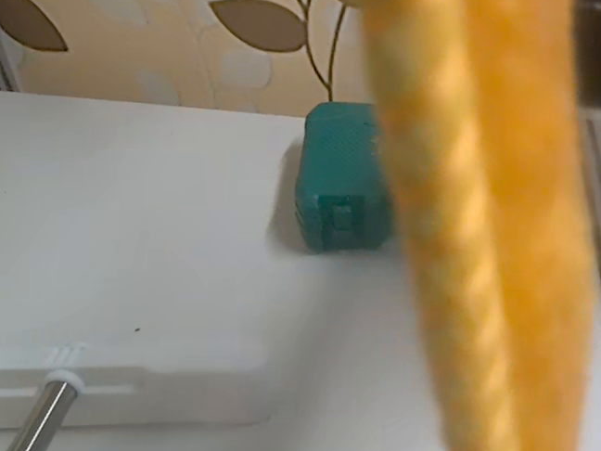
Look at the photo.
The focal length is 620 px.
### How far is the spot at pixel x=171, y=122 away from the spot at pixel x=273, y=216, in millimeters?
Around 228mm.

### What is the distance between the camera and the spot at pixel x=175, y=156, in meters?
Around 0.740m.

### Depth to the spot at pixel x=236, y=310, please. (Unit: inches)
Around 20.8in.

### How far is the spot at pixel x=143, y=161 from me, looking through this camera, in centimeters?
Around 73.5cm.

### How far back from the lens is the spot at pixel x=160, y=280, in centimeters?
Around 57.0cm.

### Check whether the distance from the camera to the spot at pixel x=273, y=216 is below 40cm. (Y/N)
N.

